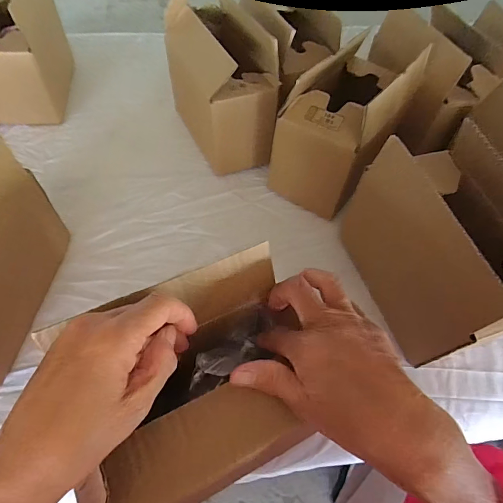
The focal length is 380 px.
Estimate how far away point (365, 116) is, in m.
0.41
